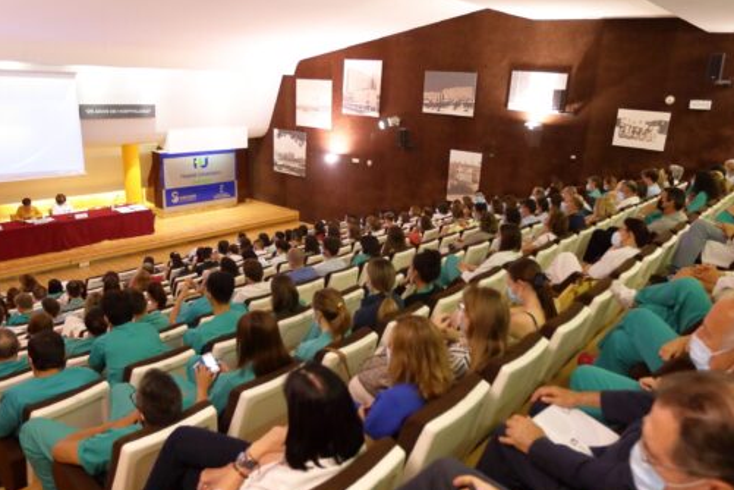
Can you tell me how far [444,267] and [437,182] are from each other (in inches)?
305

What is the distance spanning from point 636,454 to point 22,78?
12578 millimetres

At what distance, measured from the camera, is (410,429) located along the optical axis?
6.79ft

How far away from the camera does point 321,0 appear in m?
10.0

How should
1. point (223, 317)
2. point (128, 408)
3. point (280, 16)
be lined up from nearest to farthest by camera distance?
point (128, 408) → point (223, 317) → point (280, 16)

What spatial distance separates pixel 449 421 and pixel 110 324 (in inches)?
128

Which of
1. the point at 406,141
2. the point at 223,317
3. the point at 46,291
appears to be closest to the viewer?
the point at 223,317

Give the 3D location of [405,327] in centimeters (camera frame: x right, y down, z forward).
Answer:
(17, 36, 245)

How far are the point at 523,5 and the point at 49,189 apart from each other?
1162cm

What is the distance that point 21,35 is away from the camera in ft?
31.2

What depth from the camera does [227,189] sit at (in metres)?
16.7

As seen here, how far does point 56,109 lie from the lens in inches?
455

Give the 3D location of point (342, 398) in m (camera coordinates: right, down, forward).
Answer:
(-0.08, 0.51, 1.85)

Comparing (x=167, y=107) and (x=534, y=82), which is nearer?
(x=534, y=82)

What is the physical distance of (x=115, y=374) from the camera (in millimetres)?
3677

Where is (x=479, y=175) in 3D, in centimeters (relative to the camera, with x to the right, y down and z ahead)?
(247, -151, 1236)

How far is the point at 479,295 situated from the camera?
9.18ft

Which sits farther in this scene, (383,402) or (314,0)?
(314,0)

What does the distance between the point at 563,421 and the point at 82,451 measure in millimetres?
2140

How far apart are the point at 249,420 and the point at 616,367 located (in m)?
2.10

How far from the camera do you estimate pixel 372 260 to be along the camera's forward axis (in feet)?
13.9

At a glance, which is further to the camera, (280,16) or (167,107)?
(167,107)

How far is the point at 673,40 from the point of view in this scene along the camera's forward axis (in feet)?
31.4
